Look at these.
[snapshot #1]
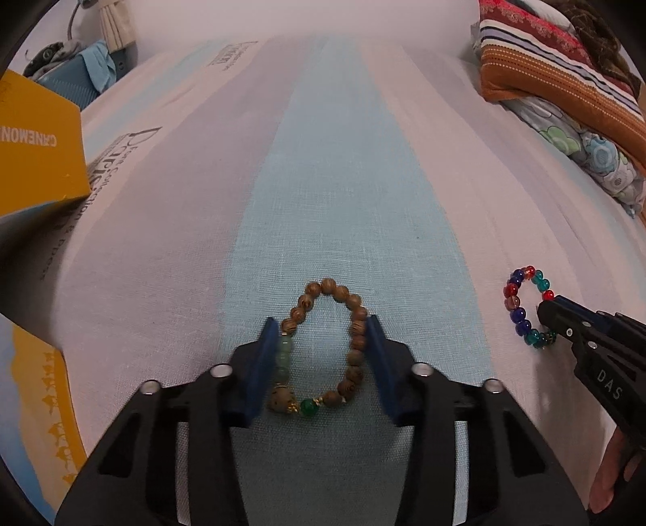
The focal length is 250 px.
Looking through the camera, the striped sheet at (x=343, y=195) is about 6.8 inches away.
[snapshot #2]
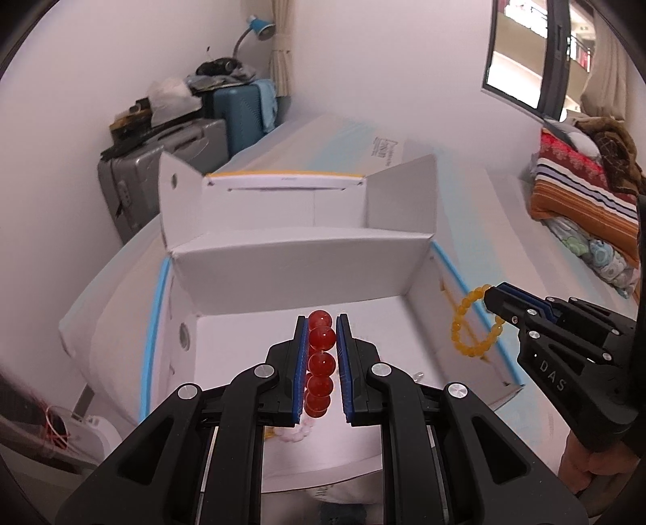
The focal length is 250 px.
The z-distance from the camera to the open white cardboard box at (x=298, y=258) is 11.3 inches.
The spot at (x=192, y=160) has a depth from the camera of 26.2 inches.
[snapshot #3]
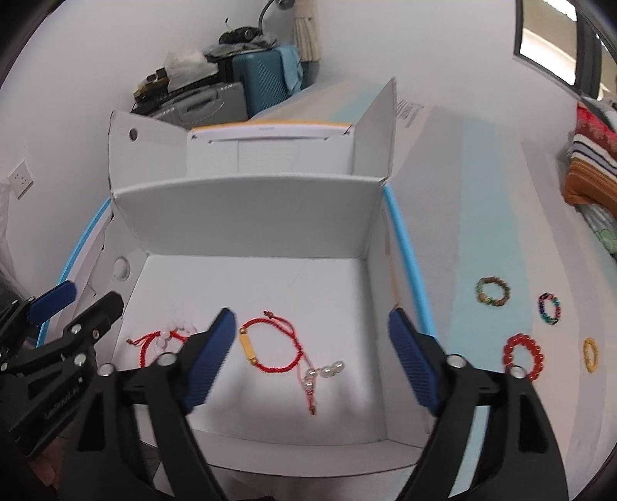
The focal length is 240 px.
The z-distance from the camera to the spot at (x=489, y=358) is 8.0 inches.
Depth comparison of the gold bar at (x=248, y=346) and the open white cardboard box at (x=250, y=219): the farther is the open white cardboard box.
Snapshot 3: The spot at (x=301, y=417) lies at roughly 7.1 inches from the camera.
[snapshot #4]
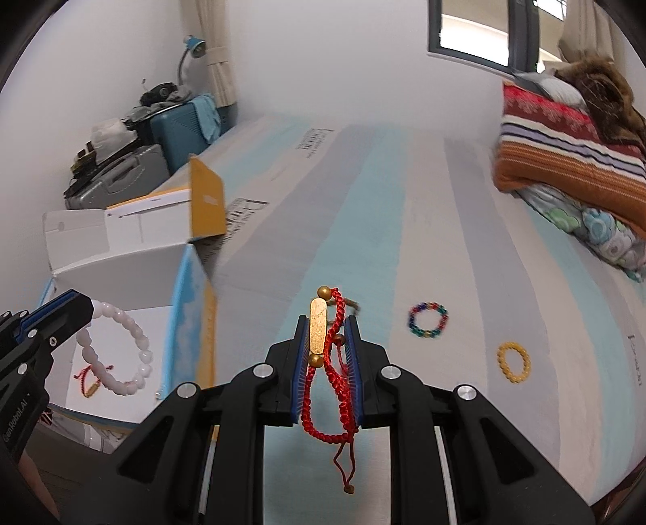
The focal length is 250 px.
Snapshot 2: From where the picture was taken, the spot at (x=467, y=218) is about 25.2 inches away.
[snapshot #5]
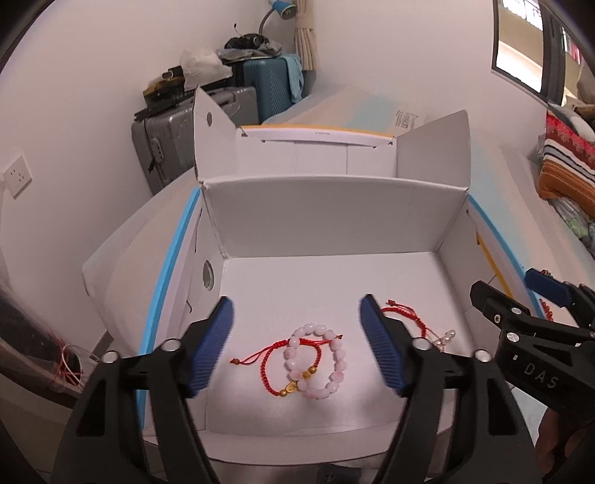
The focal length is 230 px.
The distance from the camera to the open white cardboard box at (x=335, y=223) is 10.5 inches.
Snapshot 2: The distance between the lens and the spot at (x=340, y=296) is 13.8 inches.
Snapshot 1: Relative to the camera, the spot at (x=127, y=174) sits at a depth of 7.5 inches.
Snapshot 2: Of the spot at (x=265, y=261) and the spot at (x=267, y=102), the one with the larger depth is the spot at (x=267, y=102).
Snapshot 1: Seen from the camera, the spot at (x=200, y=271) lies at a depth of 5.1 inches.
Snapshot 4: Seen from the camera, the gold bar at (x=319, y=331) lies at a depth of 4.7 inches.
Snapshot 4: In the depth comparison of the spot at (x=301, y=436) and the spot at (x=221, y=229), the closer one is the spot at (x=301, y=436).
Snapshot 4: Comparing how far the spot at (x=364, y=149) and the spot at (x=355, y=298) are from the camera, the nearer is the spot at (x=355, y=298).
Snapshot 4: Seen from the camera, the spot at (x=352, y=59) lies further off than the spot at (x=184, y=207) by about 14.1 inches.
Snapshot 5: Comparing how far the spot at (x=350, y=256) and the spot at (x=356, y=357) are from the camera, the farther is the spot at (x=350, y=256).
